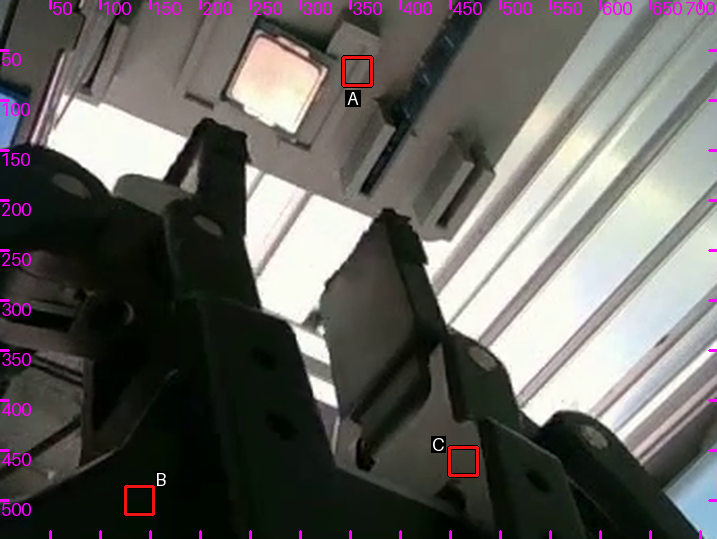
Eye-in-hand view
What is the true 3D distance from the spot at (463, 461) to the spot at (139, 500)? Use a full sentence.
The Euclidean distance from the spot at (463, 461) to the spot at (139, 500) measures 4.3 centimeters.
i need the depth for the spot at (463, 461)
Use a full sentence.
The z-distance from the camera to the spot at (463, 461) is 10.2 centimeters.
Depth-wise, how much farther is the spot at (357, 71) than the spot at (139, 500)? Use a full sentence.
Taking the spot at (139, 500) as the reference, the spot at (357, 71) is farther away by 25.0 centimeters.
